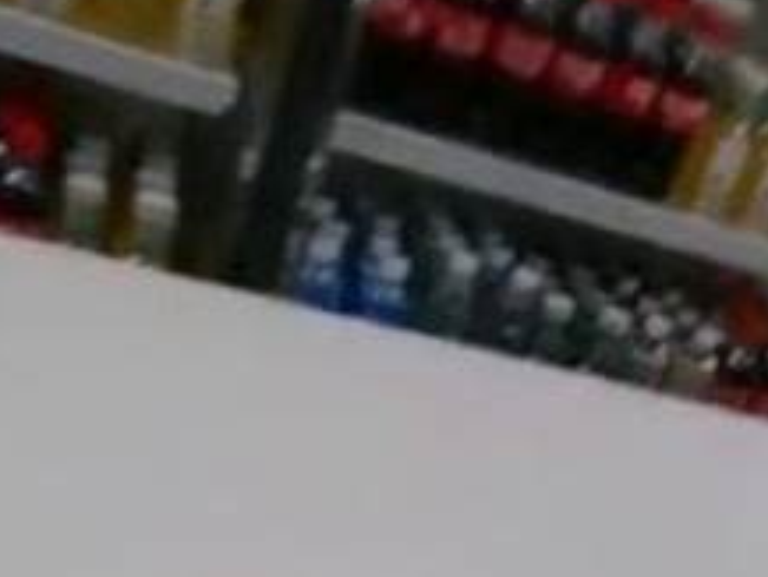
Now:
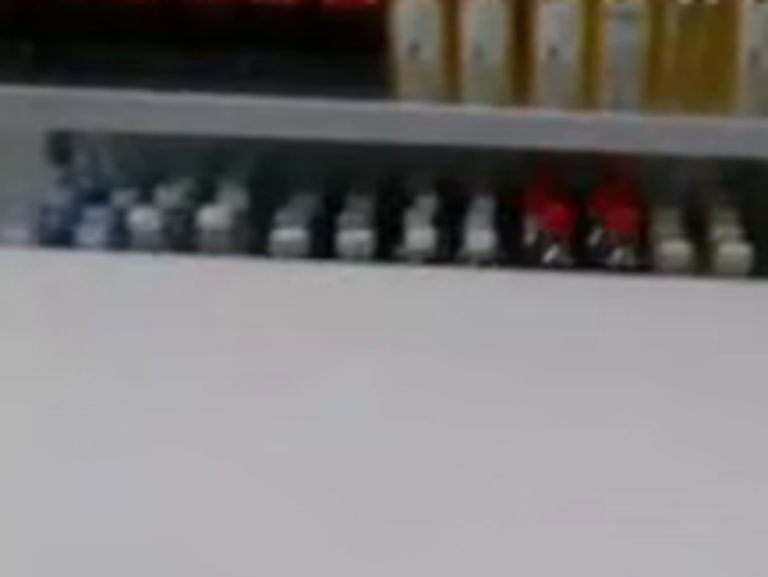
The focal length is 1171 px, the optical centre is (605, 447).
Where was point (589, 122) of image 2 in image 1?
[2, 17]
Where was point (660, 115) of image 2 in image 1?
[89, 33]
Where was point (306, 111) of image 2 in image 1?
out of view
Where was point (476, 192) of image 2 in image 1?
out of view
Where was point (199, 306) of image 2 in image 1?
out of view
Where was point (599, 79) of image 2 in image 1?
out of view
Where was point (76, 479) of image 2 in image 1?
out of view
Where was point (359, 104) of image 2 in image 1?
out of view
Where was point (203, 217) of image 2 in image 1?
out of view
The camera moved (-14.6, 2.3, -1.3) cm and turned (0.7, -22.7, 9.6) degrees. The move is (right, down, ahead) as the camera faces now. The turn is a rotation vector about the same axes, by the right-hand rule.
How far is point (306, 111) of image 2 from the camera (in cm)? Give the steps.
Match in image 1: out of view, so can't triangulate
Estimated depth ≈ 120.1 cm
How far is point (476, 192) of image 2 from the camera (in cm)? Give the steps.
Match in image 1: out of view, so can't triangulate
Estimated depth ≈ 146.1 cm
